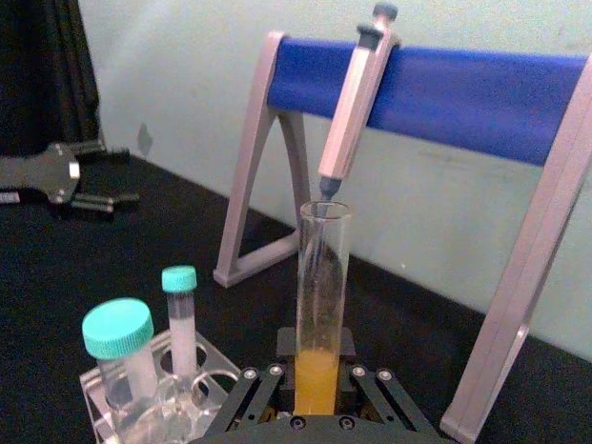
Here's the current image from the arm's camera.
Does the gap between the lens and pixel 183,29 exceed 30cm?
Yes.
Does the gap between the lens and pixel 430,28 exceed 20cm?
Yes.
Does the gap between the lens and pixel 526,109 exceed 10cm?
Yes.
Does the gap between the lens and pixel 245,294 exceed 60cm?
No.
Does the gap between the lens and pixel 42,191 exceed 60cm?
No.
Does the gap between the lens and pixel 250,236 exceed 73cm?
No.
